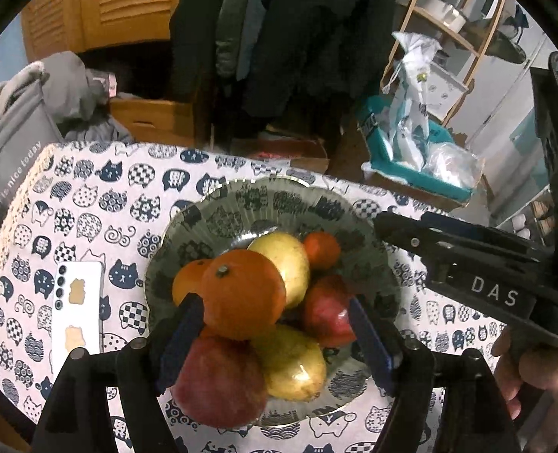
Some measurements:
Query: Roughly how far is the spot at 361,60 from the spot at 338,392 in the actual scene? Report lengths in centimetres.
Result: ~58.9 centimetres.
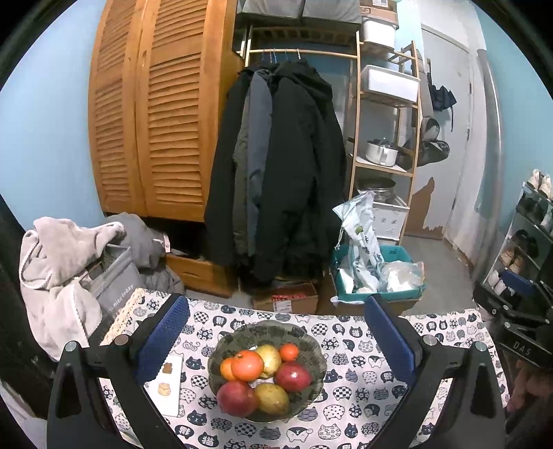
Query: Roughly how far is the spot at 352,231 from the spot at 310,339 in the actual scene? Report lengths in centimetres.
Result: ~35.8 centimetres.
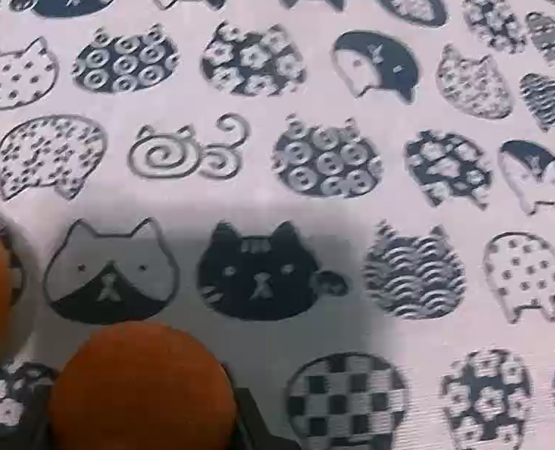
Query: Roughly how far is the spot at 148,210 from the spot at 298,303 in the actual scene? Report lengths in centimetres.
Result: ~5.8 centimetres.
